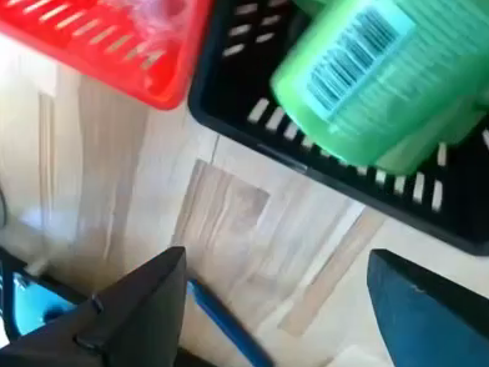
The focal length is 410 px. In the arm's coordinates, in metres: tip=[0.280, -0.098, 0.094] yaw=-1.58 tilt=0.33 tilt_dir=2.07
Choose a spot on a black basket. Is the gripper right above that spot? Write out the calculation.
Black basket: pixel (477, 220)
Where the gripper would land: (309, 182)
Gap right in the image ≈ 0.061 m
Gap up in the image ≈ -0.006 m
Image right, in the arm's axes = (cos(yaw), sin(yaw)) = (cos(-1.58), sin(-1.58)) = (-0.009, -1.000)
Image up, in the arm's axes = (-sin(yaw), cos(yaw)) = (1.000, -0.009)
Move = gap right × image right + gap up × image up = 0.061 × (-0.009, -1.000) + (-0.006) × (1.000, -0.009) = (-0.007, -0.061) m
Target = tip + move = (0.280, -0.098) + (-0.007, -0.061) = (0.273, -0.159) m
Distance to move = √((-0.007)² + (-0.061)²) = 0.061 m
Lined up (within 0.02 m)? 0.061 ≥ 0.02, so no
